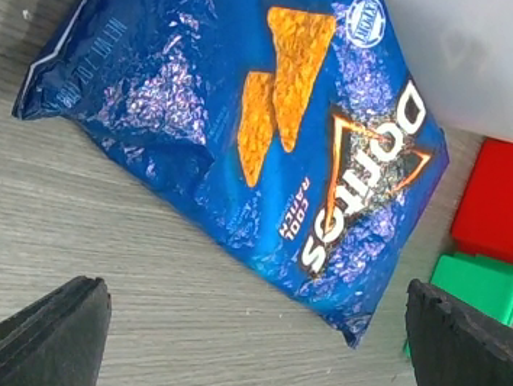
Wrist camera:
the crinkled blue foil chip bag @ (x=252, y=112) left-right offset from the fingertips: left: 0.3 cm
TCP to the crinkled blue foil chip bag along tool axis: 13.1 cm
